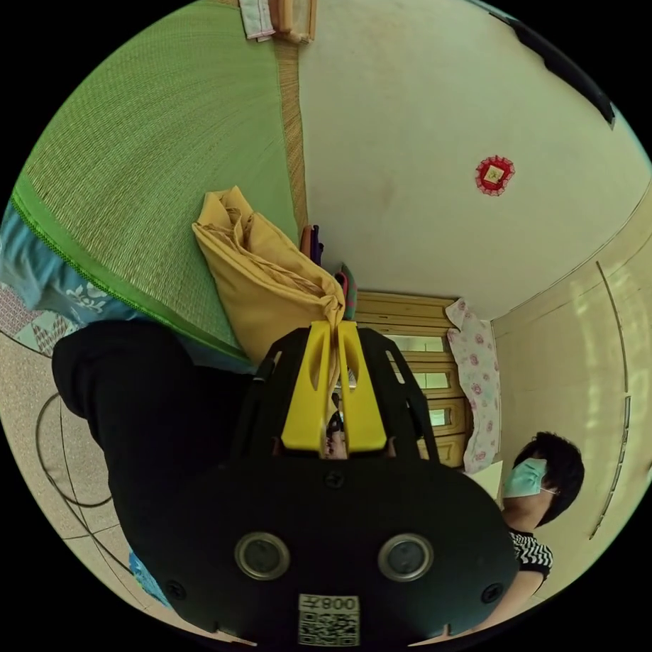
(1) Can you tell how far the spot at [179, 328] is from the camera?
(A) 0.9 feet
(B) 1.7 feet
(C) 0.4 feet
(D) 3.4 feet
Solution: (A)
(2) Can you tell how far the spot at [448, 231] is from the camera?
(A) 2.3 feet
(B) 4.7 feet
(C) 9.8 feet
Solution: (B)
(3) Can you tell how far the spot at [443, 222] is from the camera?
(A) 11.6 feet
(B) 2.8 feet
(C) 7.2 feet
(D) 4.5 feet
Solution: (D)
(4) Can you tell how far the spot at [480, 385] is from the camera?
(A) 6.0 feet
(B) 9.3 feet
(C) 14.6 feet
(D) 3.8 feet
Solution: (A)
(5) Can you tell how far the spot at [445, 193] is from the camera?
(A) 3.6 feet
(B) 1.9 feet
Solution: (A)
